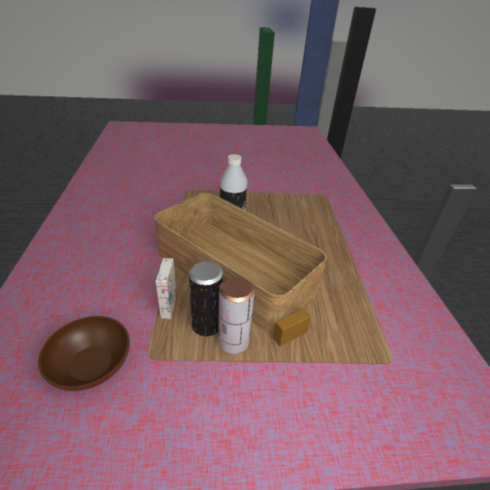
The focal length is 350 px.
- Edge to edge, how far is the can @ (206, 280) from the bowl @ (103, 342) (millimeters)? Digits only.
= 104
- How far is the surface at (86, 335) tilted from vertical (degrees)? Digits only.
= 49
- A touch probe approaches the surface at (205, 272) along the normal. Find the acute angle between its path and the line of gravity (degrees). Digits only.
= 0
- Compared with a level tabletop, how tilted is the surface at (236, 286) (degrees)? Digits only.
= 0
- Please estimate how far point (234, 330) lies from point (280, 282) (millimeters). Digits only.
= 210
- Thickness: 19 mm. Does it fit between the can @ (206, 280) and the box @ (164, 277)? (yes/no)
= yes
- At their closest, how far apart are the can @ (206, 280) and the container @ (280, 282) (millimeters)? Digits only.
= 38
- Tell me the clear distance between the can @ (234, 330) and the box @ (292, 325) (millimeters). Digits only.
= 43
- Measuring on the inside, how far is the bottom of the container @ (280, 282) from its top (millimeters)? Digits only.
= 89
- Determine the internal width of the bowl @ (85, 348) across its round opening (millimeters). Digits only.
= 123
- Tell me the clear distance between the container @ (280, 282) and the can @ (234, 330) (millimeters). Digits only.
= 30
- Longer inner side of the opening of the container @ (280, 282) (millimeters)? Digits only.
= 336
